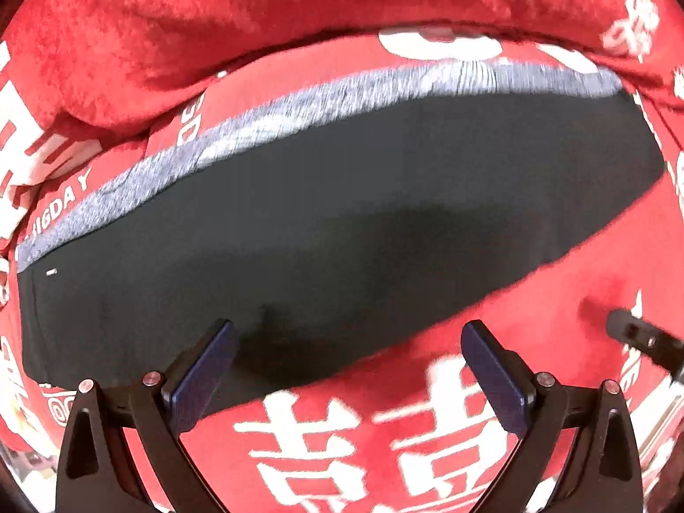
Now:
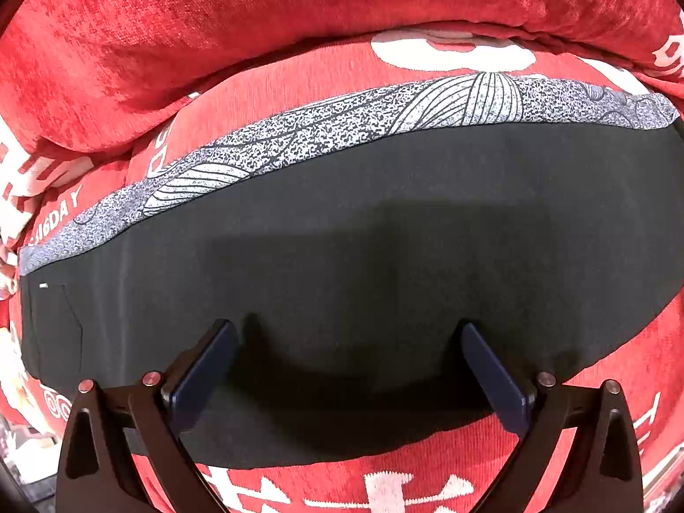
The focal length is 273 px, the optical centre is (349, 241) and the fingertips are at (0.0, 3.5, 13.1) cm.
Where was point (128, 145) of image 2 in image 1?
[147, 124]
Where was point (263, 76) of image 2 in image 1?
[292, 58]
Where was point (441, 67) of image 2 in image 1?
[432, 57]
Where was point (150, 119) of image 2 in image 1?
[178, 96]
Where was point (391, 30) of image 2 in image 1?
[393, 27]
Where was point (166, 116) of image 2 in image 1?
[194, 93]
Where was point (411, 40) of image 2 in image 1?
[408, 33]
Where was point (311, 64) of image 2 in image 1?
[332, 50]
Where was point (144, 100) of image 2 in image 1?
[174, 78]
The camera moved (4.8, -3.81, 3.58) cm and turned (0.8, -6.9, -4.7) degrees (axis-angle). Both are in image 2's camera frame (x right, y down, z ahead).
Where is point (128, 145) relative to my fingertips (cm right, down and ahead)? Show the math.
Match in image 1: (147, 124)
Lens distortion: too large to triangulate
Depth by eye ≈ 18.8 cm
Right of the camera ≈ -21.7 cm
Down from the camera ≈ -9.4 cm
From the fingertips = (right, down, depth) − fingertips = (-21.7, -9.4, 18.8) − (0.0, 3.5, 13.1) = (-21.7, -12.9, 5.7) cm
Between the fingers? no
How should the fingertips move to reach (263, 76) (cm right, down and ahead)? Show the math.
Match in image 1: (292, 58)
Lens distortion: too large to triangulate
Depth by eye ≈ 15.9 cm
Right of the camera ≈ -6.0 cm
Down from the camera ≈ -11.6 cm
From the fingertips = (right, down, depth) − fingertips = (-6.0, -11.6, 15.9) − (0.0, 3.5, 13.1) = (-6.0, -15.1, 2.8) cm
Between the fingers? no
